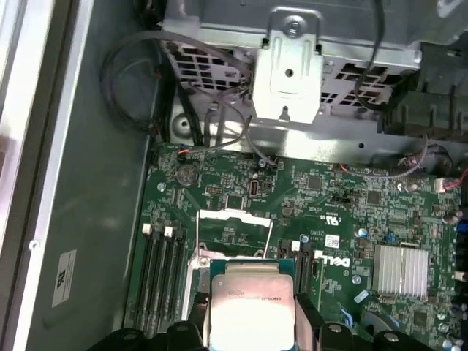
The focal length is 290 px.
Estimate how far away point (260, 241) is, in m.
0.274
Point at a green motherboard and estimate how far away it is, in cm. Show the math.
Position in the image: (340, 222)
Edges: (136, 237), (453, 272)
Size in pixels = sqrt((453 - 136)**2 + (272 - 237)**2) = 319 px
Physical size ~ 30.1 cm
Distance = focal length * physical size / size in pixels = 290 * 30.1 / 319 = 27.4 cm
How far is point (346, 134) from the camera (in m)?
0.299
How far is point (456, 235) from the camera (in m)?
0.271
